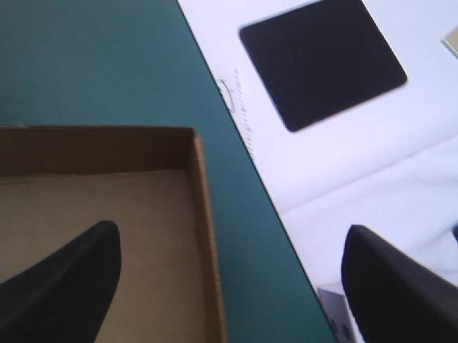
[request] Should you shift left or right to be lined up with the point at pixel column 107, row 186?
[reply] Left, that's it.
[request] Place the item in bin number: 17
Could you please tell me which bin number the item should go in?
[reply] Bin number 17
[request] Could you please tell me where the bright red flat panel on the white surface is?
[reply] The panel is black, not red; it's at the upper right.
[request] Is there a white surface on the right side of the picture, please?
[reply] Yes, there is a white surface on the right side.
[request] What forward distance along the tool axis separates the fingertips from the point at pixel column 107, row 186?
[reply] 0.205 metres along the approach axis.
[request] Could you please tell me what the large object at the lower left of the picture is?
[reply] An open cardboard box
